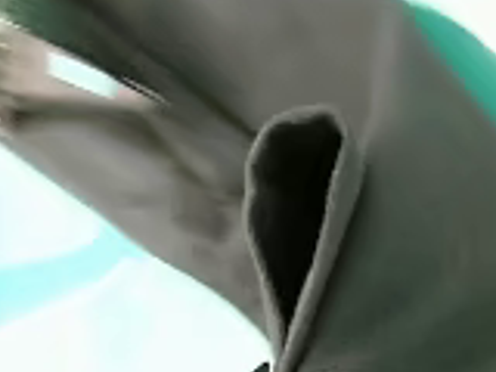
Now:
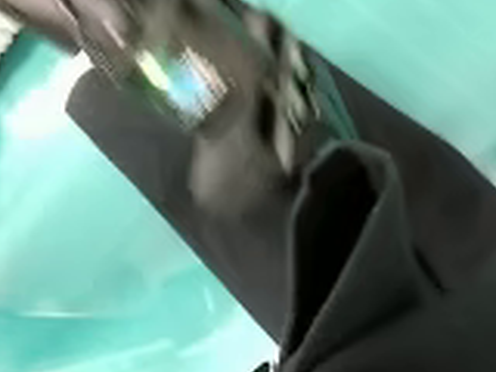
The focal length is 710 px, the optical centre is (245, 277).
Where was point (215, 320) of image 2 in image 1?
[35, 199]
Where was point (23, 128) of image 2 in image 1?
out of view
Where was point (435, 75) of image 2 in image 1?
out of view
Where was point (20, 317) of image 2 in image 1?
out of view
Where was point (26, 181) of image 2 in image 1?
out of view
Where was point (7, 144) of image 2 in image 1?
out of view
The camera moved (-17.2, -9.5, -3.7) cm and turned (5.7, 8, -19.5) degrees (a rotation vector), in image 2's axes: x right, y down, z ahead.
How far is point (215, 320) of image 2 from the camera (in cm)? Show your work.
Match in image 1: (35, 199)
Lens distortion: small
Without the rotation = (35, 199) rotated by (-5.7, -8, 19.5) degrees = (-45, 181)
Shift in x = -45 − 215 = -260 px
Pixels from centre = -45 − 245 = -290 px
Depth = (focal length × move right − pixels from centre × move ahead) / shift = (710 × (-17.2) − (-290) × (-3.7)) / (-260) = (-12212 − 1073) / (-260) = -13285 / (-260) = 51.1 cm
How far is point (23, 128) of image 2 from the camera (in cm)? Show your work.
Match in image 1: out of view, so can't triangulate
Depth by eye ≈ 64.0 cm
